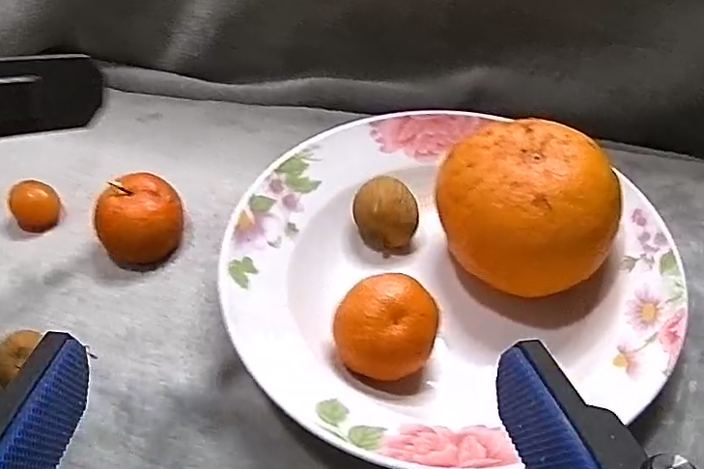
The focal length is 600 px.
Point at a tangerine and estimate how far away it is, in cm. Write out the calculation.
Location: (388, 317)
Edges: (385, 274), (385, 380)
Span in pixels = 380 - 274 = 106 px
Real span ≈ 3.6 cm
Distance from the camera = focal length · real span / span in pixels = 600 · 3.6 / 106 = 20.4 cm
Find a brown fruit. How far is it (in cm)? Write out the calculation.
Location: (382, 205)
Edges: (385, 176), (385, 251)
Span in pixels = 251 - 176 = 75 px
Real span ≈ 3.2 cm
Distance from the camera = focal length · real span / span in pixels = 600 · 3.2 / 75 = 25.6 cm
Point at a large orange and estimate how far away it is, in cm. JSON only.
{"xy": [527, 196], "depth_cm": 19.4}
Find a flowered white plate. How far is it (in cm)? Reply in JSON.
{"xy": [292, 252], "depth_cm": 23.9}
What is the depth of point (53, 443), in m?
0.092
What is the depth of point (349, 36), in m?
0.327
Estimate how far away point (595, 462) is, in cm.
7.1
